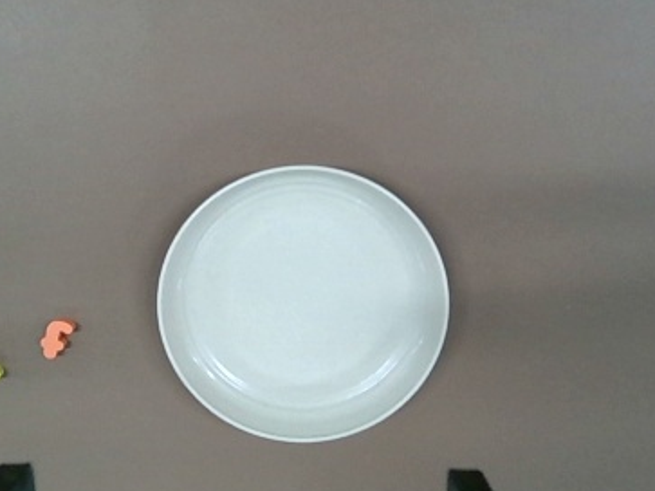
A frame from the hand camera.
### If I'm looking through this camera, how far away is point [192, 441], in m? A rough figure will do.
0.52

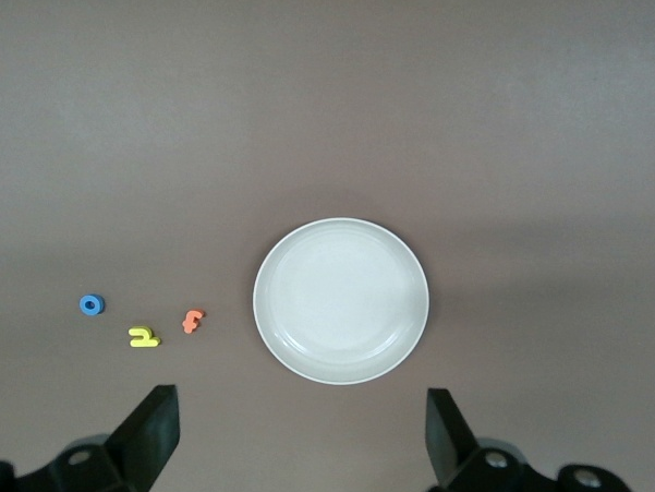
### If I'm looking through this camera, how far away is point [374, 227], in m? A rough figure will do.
0.46

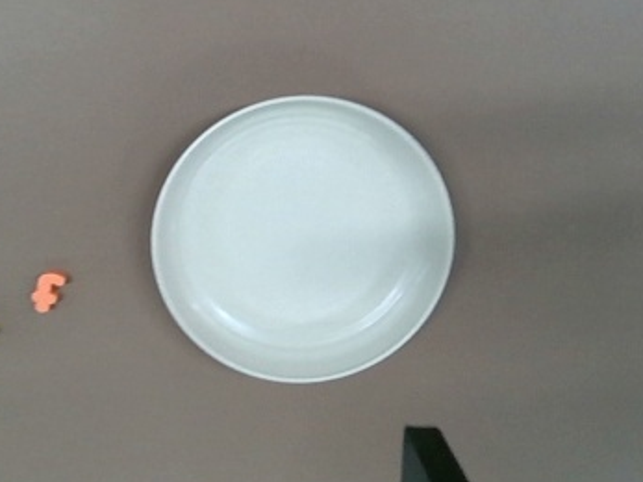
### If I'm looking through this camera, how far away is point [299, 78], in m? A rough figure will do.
0.46

